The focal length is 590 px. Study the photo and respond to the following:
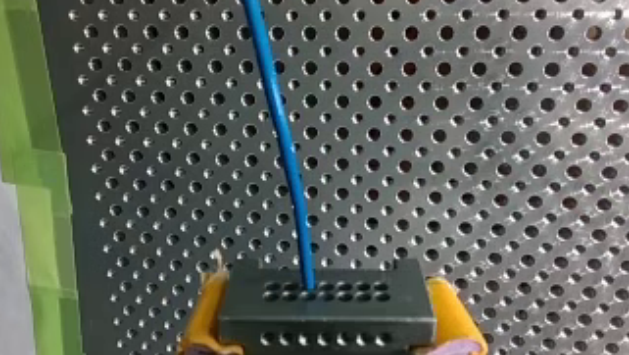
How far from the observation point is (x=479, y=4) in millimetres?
340

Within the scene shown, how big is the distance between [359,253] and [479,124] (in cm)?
11.5

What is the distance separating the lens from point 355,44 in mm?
357

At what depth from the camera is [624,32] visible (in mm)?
332

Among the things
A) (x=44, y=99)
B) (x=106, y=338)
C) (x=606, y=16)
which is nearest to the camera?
(x=606, y=16)

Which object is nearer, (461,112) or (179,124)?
(461,112)

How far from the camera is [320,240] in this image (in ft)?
1.31

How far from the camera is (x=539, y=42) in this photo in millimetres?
340

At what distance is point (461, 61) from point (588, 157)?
3.78 inches

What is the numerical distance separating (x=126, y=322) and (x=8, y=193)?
0.416ft

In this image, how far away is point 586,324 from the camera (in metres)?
0.39

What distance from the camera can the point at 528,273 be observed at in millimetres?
382

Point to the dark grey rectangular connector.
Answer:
(326,299)

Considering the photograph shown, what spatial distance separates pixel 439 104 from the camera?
1.191ft

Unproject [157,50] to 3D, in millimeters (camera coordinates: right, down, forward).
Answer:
(-99, -80, 378)

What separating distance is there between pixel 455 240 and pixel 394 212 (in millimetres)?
43

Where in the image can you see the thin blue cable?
(281,126)

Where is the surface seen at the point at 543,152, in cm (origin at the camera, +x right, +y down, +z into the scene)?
(13.8, -1.5, 35.8)

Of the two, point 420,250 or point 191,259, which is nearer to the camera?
point 420,250

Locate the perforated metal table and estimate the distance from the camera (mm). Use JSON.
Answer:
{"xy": [537, 155], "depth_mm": 359}
